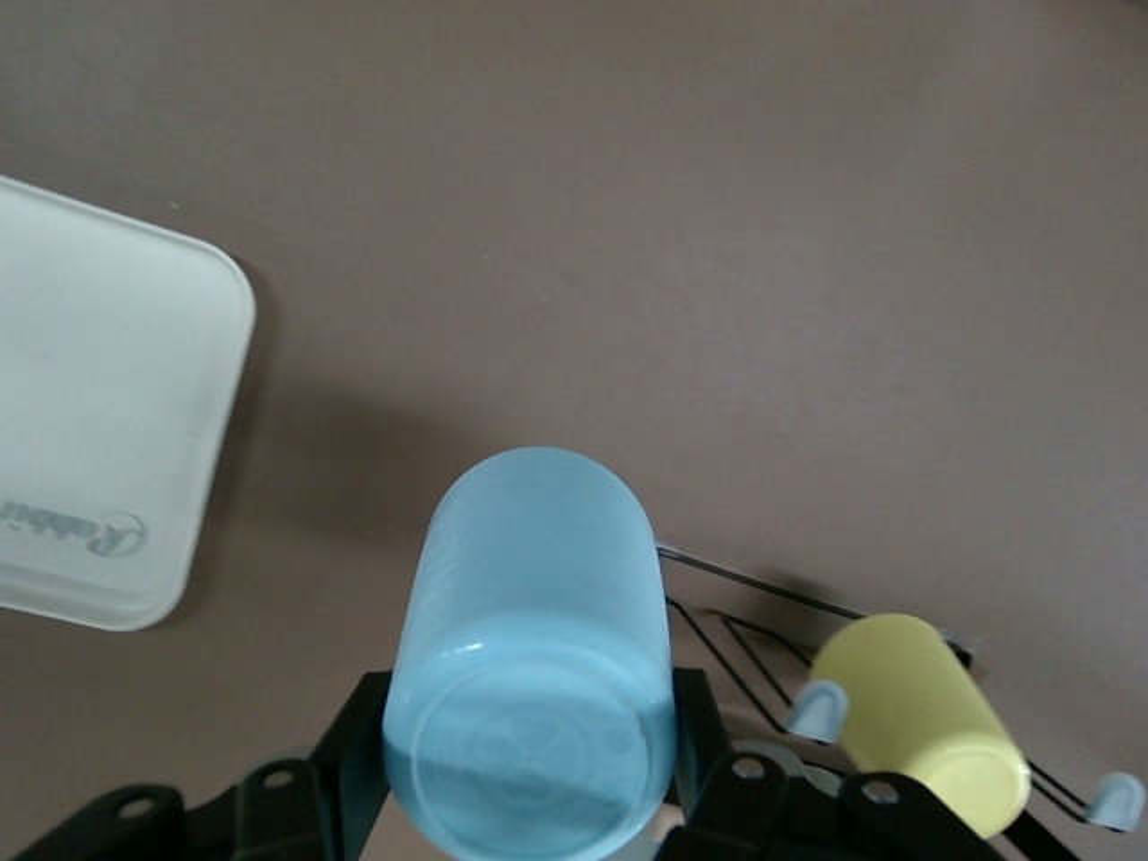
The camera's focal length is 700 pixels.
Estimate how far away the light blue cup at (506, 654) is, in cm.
14.3
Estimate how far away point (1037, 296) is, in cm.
42.9
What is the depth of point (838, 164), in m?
0.401
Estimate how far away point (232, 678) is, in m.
0.405
